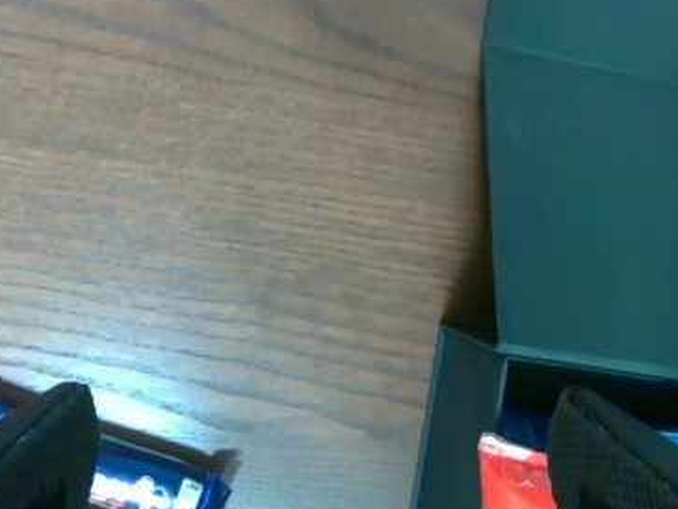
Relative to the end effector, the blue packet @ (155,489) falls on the left.
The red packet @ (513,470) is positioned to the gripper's right.
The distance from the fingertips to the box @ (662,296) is 25 centimetres.
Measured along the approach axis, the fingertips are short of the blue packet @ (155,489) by 14 centimetres.
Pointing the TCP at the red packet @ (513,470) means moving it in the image down.
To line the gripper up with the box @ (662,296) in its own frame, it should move 16 centimetres right and 9 centimetres down.
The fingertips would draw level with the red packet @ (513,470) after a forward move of 11 centimetres.
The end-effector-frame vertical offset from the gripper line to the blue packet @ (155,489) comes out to 19 centimetres down.
